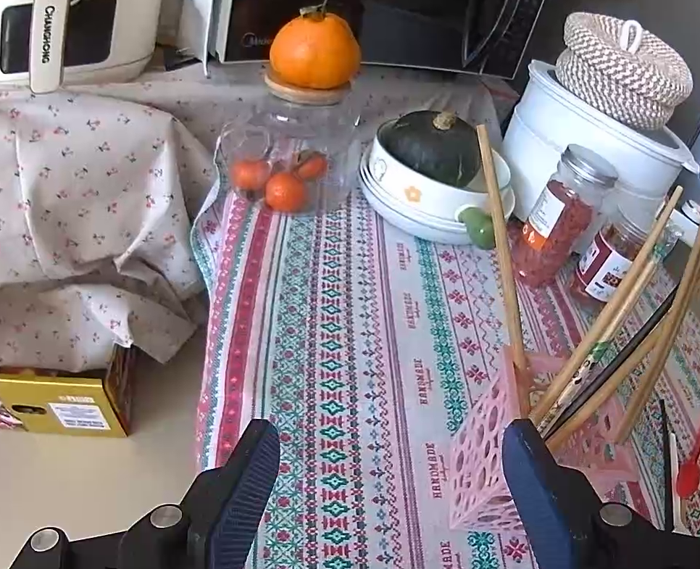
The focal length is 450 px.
how far is point (211, 354) from point (340, 59) in real life
(Unit: millimeters) Don't use digits.
Answer: Two hundred sixty-six millimetres
how far is point (573, 171) from point (351, 548) in real life
(Unit: millimeters) Don't use digits.
Answer: Three hundred fifty-eight millimetres
how far is point (441, 369) from point (432, 260) in real life
(Unit: millimeters) Don't use digits.
Answer: One hundred thirty-four millimetres
